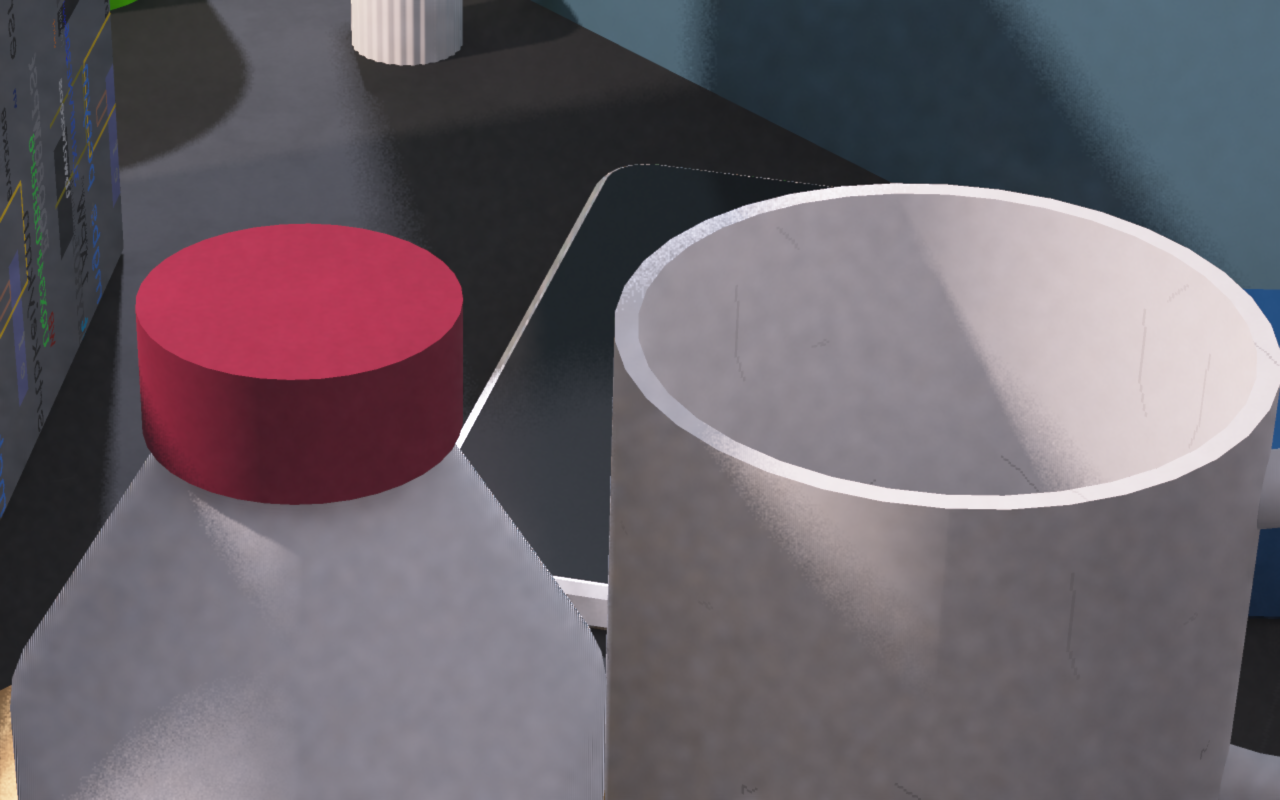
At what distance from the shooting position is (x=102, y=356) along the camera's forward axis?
22.94 inches

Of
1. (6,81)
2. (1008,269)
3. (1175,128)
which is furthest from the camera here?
(1175,128)

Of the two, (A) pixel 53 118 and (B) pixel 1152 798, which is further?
(A) pixel 53 118

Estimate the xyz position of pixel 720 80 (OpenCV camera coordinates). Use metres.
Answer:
(0.016, -0.064, 0.679)

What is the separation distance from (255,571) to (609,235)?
1.002ft

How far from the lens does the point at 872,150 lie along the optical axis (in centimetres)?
65.0

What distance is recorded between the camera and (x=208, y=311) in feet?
1.01

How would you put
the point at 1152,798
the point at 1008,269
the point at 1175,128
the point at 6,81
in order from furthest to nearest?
the point at 1175,128, the point at 6,81, the point at 1008,269, the point at 1152,798

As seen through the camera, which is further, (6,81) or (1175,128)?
(1175,128)

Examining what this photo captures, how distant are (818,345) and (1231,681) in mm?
77

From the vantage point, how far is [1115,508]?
397 millimetres

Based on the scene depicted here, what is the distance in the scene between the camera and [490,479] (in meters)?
0.54

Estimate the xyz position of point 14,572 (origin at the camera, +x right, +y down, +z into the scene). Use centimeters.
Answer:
(-9.7, 2.7, 52.4)

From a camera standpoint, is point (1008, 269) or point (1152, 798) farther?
point (1008, 269)

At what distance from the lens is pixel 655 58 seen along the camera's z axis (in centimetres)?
69.2

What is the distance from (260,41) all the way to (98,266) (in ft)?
0.38

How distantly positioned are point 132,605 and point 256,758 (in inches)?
0.75

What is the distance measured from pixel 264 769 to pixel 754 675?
0.12m

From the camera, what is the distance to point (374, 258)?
319mm

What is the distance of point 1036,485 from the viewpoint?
481mm

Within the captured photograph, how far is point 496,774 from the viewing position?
315 mm

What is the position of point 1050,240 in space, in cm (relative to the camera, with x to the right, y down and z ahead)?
(5.6, -2.2, 46.2)

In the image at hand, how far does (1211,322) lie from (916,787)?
77 millimetres
